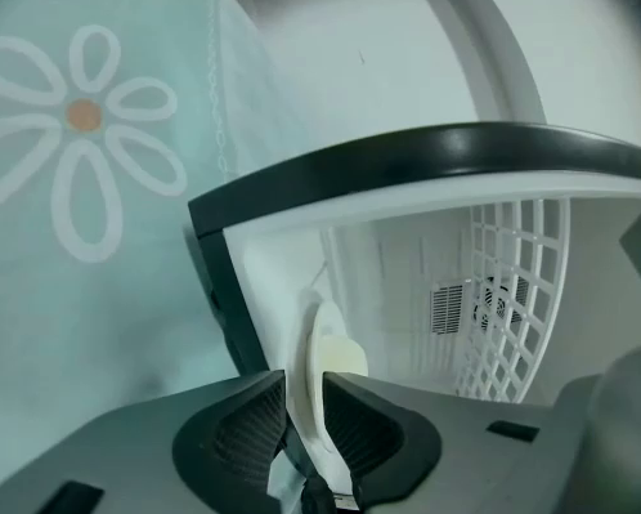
Question: Is it the spot at (274, 291) or the spot at (462, 375) that's farther from the camera?
Answer: The spot at (462, 375)

Question: Is it the spot at (228, 339) or the spot at (286, 200) that's farther from the camera?
Answer: The spot at (228, 339)

Question: Is it the spot at (213, 356) or the spot at (372, 209) that's farther from the camera?
Answer: The spot at (213, 356)

Question: Work out how far the spot at (171, 390) is from the camera's viewpoint.
Answer: About 7.8 cm

Question: Give me the direct distance from the spot at (462, 375) to the spot at (372, 209).
Answer: About 37.5 cm

Question: So how far is the spot at (228, 339) from the spot at (274, 291)?
Answer: About 6.4 cm

